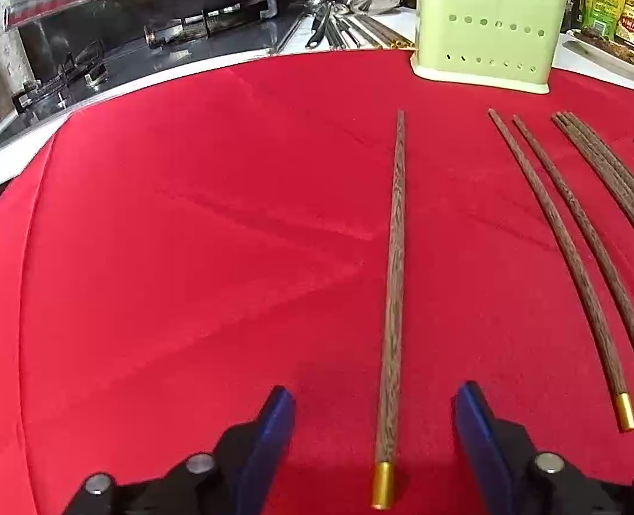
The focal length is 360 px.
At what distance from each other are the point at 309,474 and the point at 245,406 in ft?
0.12

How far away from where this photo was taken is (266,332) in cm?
14.8

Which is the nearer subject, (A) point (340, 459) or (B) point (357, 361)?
(A) point (340, 459)

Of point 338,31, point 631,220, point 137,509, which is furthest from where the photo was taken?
point 338,31

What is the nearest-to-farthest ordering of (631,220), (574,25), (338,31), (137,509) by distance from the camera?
(137,509) < (631,220) < (338,31) < (574,25)

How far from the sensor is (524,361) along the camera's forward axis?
123 millimetres

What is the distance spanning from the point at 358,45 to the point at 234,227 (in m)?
0.34

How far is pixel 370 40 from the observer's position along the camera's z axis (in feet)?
1.38

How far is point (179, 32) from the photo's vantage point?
52.0 centimetres

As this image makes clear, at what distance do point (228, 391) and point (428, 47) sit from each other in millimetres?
325

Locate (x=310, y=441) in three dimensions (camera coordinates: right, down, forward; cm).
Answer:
(-0.4, 6.4, 11.6)

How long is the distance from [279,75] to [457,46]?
17.5cm

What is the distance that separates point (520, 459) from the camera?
0.07m

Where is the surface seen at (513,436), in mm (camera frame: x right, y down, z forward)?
(49, 45, 75)

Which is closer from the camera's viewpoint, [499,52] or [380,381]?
[380,381]

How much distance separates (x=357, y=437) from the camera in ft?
0.38

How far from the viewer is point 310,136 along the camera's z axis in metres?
0.25

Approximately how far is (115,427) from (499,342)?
166mm

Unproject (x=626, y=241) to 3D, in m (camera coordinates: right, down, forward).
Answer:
(0.178, -0.017, 0.157)

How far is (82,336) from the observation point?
0.16m

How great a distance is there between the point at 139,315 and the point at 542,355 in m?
0.18

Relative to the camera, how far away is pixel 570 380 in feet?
0.37

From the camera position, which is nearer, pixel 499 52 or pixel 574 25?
pixel 499 52
